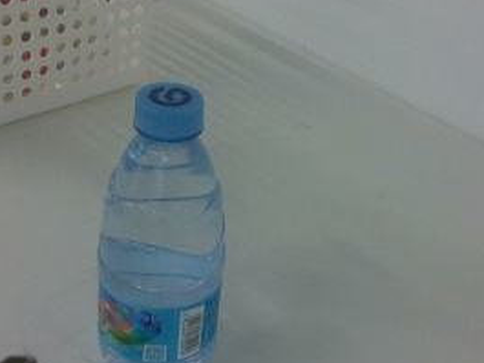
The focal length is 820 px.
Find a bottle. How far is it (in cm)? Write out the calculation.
Pixel: (161, 230)
Endpoints: (101, 235), (223, 235)
Span in the image = 223 − 101 = 122 px
True span ≈ 5.8 cm
Distance from the camera = focal length × true span / span in the image = 820 × 5.8 / 122 = 39.0 cm
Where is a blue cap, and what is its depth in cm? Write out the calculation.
Pixel: (170, 103)
Endpoints: (136, 112), (203, 112)
Span in the image = 203 − 136 = 67 px
True span ≈ 3.0 cm
Distance from the camera = focal length × true span / span in the image = 820 × 3.0 / 67 = 36.7 cm
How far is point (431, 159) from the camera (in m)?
0.689
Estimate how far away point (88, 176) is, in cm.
61.0
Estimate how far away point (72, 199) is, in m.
0.582
